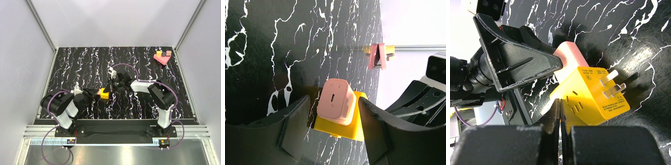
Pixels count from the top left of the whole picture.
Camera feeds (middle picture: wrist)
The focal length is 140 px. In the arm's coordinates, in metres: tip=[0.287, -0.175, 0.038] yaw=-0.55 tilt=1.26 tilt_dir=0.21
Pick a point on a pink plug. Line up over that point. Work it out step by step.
Pink plug: pixel (335, 102)
Spot straight below the gripper: (334, 101)
Offset right in the image ≈ -0.014 m
Offset up in the image ≈ 0.004 m
Image right, in the arm's axes = (cos(yaw), sin(yaw)) = (cos(-0.55), sin(-0.55)) = (0.853, -0.523)
Image up, in the arm's axes = (-sin(yaw), cos(yaw)) = (0.523, 0.853)
Move = offset right × image right + offset up × image up = -0.014 × (0.853, -0.523) + 0.004 × (0.523, 0.853) = (-0.010, 0.011) m
New position = tip + move = (0.287, -0.175) + (-0.010, 0.011) = (0.277, -0.164) m
Length of the move = √((-0.010)² + 0.011²) = 0.015 m
Lined up to begin with (within 0.02 m)? 0.015 < 0.02, so yes
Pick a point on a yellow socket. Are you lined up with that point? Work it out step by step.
Yellow socket: pixel (344, 128)
Spot straight below the gripper: (334, 101)
Offset right in the image ≈ 0.009 m
Offset up in the image ≈ -0.036 m
Image right, in the arm's axes = (cos(yaw), sin(yaw)) = (cos(-0.55), sin(-0.55)) = (0.853, -0.523)
Image up, in the arm's axes = (-sin(yaw), cos(yaw)) = (0.523, 0.853)
Move = offset right × image right + offset up × image up = 0.009 × (0.853, -0.523) + (-0.036) × (0.523, 0.853) = (-0.011, -0.035) m
New position = tip + move = (0.287, -0.175) + (-0.011, -0.035) = (0.276, -0.210) m
Length of the move = √((-0.011)² + (-0.035)²) = 0.037 m
Lined up (within 0.02 m)? 0.037 ≥ 0.02, so no
